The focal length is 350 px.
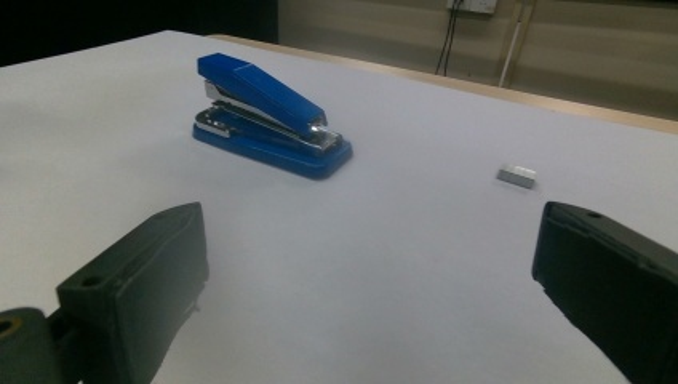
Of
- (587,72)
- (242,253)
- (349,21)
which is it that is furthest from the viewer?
(349,21)

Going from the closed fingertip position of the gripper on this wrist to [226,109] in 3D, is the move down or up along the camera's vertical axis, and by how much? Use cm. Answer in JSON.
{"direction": "up", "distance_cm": 7.2}

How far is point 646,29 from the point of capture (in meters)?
1.109

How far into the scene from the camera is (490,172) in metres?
0.256

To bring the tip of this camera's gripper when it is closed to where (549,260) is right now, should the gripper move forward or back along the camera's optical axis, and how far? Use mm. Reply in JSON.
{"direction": "back", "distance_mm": 31}

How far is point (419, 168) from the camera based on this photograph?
0.845 feet

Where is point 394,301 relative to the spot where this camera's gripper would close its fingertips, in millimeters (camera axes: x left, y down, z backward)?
(-18, 46, -53)

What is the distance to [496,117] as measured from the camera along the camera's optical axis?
0.331 metres

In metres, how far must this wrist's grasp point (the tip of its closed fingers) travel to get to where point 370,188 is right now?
0.125

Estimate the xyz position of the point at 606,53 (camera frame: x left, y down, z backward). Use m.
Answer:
(-0.919, -0.472, -1.181)

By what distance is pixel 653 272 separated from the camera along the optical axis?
0.060 m

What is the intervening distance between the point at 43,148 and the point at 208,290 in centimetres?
21.6

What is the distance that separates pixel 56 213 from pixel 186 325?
0.129 meters

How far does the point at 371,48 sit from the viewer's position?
1488 millimetres

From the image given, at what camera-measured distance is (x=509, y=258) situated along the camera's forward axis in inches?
7.38

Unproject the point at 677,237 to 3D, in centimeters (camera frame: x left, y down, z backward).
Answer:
(-19.8, 2.7, -20.2)

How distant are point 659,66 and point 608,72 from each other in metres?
0.131

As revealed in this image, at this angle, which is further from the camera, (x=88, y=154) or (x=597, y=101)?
(x=597, y=101)

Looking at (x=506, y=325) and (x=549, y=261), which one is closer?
(x=549, y=261)

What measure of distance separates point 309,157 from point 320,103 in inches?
4.88

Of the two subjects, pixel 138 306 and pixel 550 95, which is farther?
pixel 550 95

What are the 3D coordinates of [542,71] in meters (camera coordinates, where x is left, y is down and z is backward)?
(-0.764, -0.449, -1.290)

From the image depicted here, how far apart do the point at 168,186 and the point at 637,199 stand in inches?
12.45

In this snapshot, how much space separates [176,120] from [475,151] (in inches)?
10.34

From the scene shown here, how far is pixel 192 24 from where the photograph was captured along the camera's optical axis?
989 mm

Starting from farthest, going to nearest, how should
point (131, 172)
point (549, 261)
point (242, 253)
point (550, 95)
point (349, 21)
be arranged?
point (349, 21) → point (550, 95) → point (131, 172) → point (242, 253) → point (549, 261)

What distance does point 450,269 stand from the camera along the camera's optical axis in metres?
0.181
